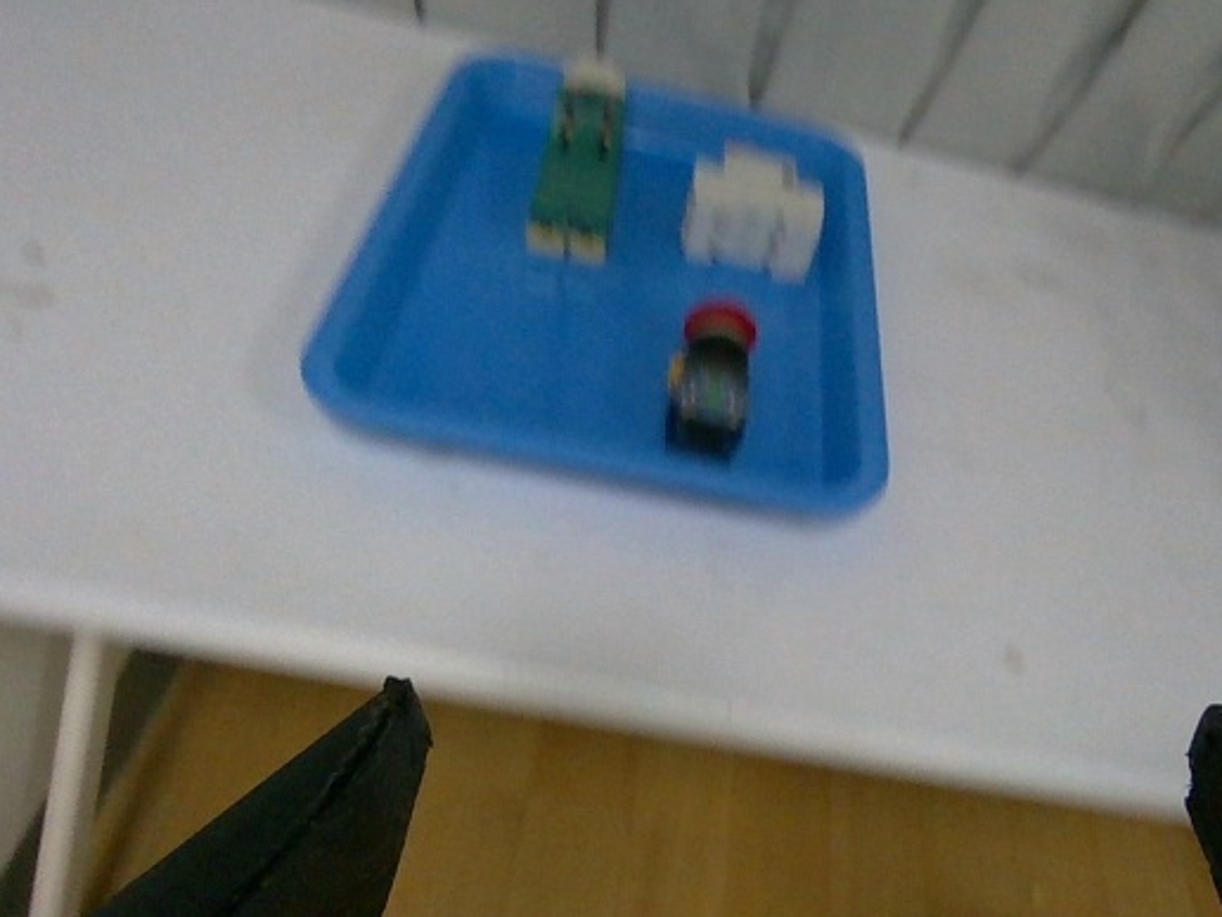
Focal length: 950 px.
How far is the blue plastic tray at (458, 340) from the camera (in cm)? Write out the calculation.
Real size ≈ 25.9 cm
Edges: (371, 231), (874, 326)
Size in pixels = √((874 - 371)² + (326 - 231)²) = 512 px
Depth = focal length × real size / size in pixels = 950 × 25.9 / 512 = 48.1 cm
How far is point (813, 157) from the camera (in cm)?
61.2
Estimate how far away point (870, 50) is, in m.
0.630
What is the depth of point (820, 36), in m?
0.626
